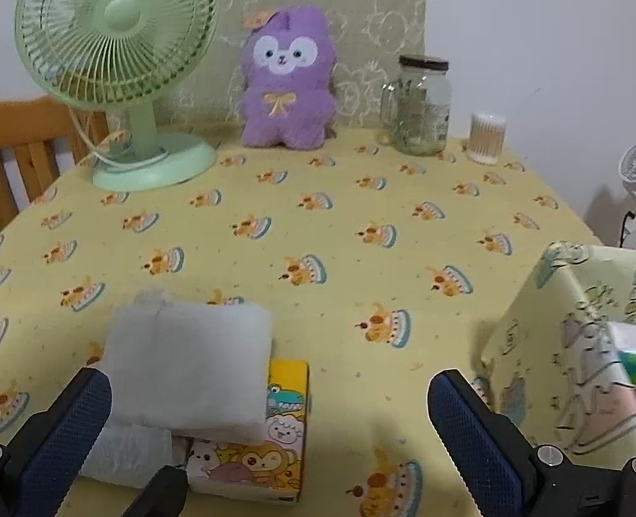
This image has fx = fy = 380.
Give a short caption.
Gripper above a cluttered, patterned tabletop
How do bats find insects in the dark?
Many bats make high-pitched calls and listen for the echoes.
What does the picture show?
A robot gripper reaches over a table with a yellow patterned cloth, holding a green fan, a purple plush toy, a glass jar, a tub of cotton swabs and a cartoon pack with white tissues on it.
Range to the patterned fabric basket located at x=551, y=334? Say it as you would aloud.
fourteen centimetres
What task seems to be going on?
Possibly picking up or moving tissues
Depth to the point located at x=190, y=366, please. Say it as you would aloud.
sixteen centimetres
